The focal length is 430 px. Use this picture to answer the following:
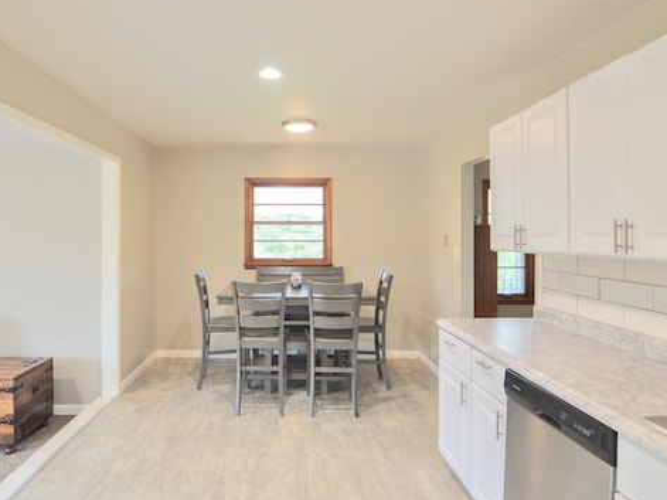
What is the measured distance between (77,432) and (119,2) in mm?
2831

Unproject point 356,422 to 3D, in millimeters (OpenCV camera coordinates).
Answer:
(157, 1311, 3312)

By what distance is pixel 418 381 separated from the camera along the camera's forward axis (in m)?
4.26

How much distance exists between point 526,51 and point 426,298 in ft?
9.70

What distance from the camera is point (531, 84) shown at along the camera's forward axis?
2792 mm

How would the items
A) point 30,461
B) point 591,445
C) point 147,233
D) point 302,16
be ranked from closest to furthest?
point 591,445
point 302,16
point 30,461
point 147,233

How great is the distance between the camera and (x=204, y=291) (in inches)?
150

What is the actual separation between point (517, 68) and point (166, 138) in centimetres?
326

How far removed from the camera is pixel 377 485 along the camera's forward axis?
2.51 metres

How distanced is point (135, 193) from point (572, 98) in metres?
3.75

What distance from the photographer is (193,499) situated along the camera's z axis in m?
2.30

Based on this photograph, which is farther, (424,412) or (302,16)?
(424,412)

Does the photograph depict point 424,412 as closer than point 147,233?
Yes

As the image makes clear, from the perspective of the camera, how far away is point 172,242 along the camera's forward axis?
15.8 ft

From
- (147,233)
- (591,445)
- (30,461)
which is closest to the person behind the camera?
(591,445)

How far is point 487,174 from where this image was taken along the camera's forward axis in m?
5.19

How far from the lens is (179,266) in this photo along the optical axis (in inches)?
190

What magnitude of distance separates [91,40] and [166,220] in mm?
2906

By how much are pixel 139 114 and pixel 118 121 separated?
351mm

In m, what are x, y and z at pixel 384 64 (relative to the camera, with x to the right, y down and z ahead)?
(0.29, -1.10, 2.54)

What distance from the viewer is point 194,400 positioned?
3631 mm

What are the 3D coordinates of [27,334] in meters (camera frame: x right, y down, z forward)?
(-3.00, 0.83, 3.93)

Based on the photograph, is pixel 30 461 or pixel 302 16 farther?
pixel 30 461
